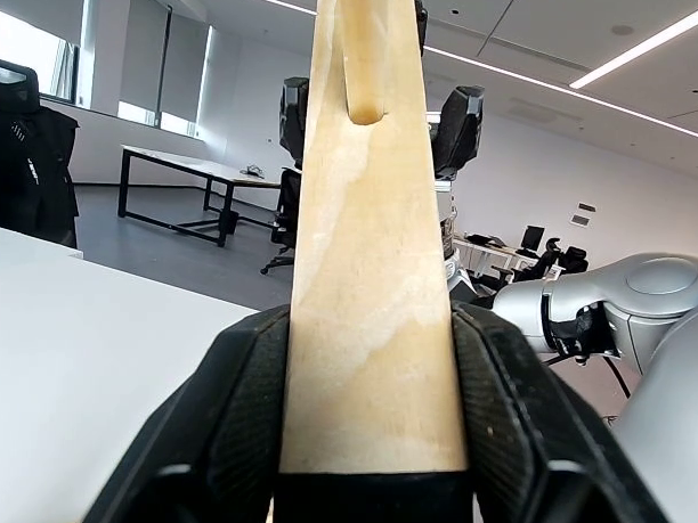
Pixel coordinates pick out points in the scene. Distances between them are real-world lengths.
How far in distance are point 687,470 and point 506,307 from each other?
18.8 cm

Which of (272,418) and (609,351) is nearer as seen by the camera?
(272,418)

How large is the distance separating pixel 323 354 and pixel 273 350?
0.012 m

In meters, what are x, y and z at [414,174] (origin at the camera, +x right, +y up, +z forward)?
(0.018, 0.023, 0.096)

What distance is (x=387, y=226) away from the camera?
0.089 m

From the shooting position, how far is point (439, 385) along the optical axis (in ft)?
0.239

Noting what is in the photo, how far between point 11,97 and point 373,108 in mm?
1404

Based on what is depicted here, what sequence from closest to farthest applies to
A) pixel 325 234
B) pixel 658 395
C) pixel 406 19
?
pixel 325 234 < pixel 406 19 < pixel 658 395

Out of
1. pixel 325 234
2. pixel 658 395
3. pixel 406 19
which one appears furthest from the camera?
pixel 658 395

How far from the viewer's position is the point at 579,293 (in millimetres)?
293

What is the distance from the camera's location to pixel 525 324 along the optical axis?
1.039 feet

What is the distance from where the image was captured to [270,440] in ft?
0.216

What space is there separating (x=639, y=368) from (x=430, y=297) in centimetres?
28.5

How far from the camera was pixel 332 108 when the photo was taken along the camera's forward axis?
4.10 inches

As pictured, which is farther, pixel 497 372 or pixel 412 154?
pixel 412 154

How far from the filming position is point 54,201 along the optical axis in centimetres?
111.3

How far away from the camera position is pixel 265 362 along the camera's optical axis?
0.067 meters

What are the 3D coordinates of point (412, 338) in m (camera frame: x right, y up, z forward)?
(0.014, -0.018, 0.077)

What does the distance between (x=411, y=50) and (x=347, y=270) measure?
7.7 cm

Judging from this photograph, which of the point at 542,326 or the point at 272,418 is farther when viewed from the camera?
the point at 542,326

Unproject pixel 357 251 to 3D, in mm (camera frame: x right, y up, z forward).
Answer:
(2, 2, 86)

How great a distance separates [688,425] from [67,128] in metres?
1.556

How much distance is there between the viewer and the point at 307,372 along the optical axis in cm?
7.6
